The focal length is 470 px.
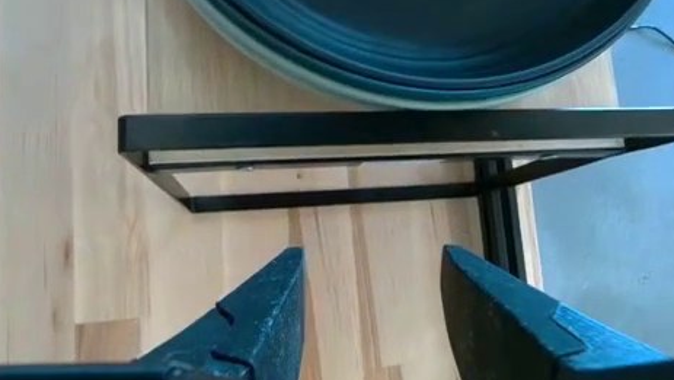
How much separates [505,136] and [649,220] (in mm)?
1511

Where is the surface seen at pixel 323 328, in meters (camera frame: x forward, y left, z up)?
(0.316, 0.009, -0.092)

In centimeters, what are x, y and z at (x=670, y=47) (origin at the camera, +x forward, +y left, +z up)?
(150.6, -106.7, 45.8)

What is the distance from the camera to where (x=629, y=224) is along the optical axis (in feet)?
4.510

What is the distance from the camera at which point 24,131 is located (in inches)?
11.54

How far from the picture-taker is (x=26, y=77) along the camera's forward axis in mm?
297

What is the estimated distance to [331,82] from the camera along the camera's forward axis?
0.142 meters

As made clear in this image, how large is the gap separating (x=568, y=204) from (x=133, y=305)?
1.307 meters

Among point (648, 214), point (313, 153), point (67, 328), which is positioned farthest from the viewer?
point (648, 214)

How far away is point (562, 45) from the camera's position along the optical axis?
0.518ft

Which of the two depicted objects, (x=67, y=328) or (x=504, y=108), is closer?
(x=504, y=108)

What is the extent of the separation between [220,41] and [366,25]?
0.056 m

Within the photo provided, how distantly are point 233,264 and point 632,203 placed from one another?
4.682 feet

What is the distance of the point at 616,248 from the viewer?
4.444 feet

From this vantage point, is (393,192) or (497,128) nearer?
(497,128)

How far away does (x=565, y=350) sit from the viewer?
0.063 metres

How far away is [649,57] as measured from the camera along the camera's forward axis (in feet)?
4.859

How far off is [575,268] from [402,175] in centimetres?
117.8

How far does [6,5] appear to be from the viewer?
0.300 meters

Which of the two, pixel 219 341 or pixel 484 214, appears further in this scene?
pixel 484 214

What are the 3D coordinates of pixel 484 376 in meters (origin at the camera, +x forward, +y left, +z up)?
(0.084, -0.026, -0.033)

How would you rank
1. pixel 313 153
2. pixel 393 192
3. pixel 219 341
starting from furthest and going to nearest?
pixel 393 192 → pixel 313 153 → pixel 219 341

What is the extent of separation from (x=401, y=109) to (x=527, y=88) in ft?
0.137
